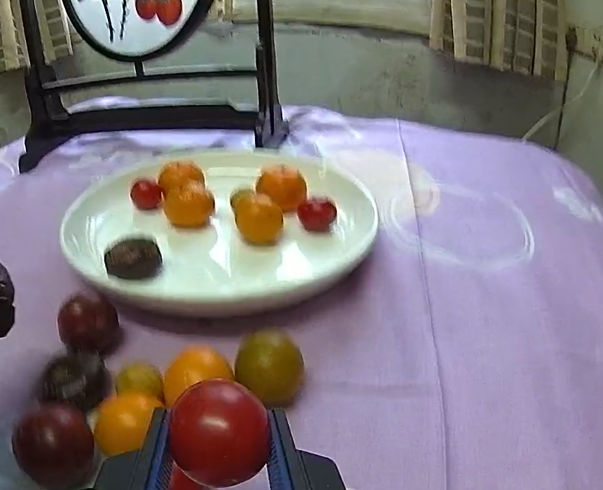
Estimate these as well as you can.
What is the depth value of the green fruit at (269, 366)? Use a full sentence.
The camera sees the green fruit at (269, 366) at a depth of 8.1 inches.
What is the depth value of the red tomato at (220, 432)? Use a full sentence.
The camera sees the red tomato at (220, 432) at a depth of 3.8 inches.
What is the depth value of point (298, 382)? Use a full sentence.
The camera sees point (298, 382) at a depth of 8.3 inches.
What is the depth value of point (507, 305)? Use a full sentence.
The camera sees point (507, 305) at a depth of 11.5 inches.
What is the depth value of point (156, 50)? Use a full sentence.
The camera sees point (156, 50) at a depth of 18.7 inches.
